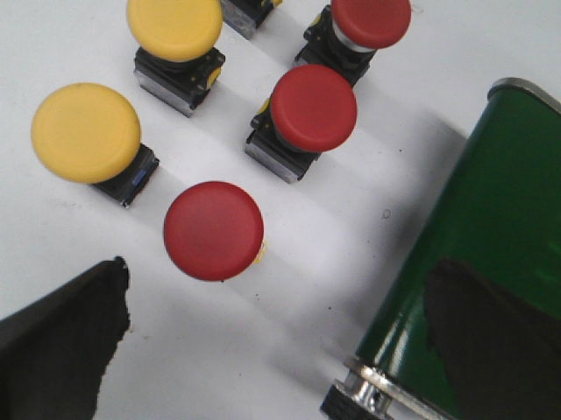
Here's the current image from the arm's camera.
> Depth to pixel <188, 137>, please.
About 24.4 cm.
> Depth to pixel <325, 22>, please.
About 22.9 cm.
> Depth to pixel <18, 303>, please.
About 21.3 cm.
> Depth to pixel <519, 106>, please.
About 21.0 cm.
> Depth to pixel <202, 216>, please.
About 16.4 cm.
> Depth to pixel <485, 353>, please.
About 8.2 cm.
> In this picture, how far from the camera is pixel <223, 85>?
About 25.3 cm.
